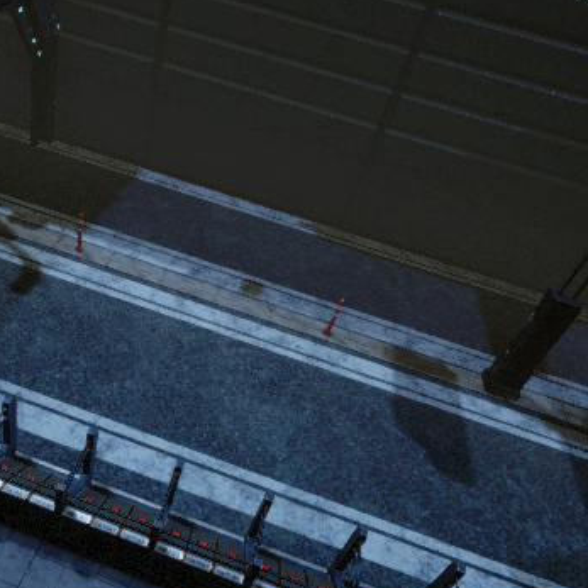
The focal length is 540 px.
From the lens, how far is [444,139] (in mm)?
13866

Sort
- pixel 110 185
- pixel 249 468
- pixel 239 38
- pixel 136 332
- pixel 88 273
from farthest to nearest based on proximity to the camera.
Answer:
pixel 110 185
pixel 239 38
pixel 88 273
pixel 136 332
pixel 249 468

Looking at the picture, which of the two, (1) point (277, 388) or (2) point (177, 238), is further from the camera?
(2) point (177, 238)

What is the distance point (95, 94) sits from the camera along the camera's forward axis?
14257 millimetres

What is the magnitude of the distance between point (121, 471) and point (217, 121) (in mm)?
9801

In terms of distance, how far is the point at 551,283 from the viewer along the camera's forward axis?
16.1 meters

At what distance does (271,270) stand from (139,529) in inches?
301

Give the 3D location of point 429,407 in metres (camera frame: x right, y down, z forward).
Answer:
(2.49, 2.14, 11.13)

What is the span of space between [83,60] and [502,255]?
491 inches

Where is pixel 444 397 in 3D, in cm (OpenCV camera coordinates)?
(286, 200, 1150)

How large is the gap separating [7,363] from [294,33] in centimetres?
974

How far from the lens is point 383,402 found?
10831 mm

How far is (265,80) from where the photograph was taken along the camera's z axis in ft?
44.0

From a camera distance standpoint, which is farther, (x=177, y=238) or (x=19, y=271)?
(x=177, y=238)

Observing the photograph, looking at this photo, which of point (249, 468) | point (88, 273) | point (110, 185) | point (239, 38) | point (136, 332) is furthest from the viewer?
point (110, 185)

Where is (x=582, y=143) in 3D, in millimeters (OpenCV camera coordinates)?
(6584, -3583, 13741)

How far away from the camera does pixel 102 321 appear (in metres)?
10.1

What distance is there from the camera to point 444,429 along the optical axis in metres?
10.8

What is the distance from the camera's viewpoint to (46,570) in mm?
6576

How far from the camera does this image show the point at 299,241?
14538 millimetres

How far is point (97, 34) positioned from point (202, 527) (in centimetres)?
1204

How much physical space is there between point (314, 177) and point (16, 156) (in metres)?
8.23

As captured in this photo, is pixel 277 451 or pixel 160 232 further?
pixel 160 232
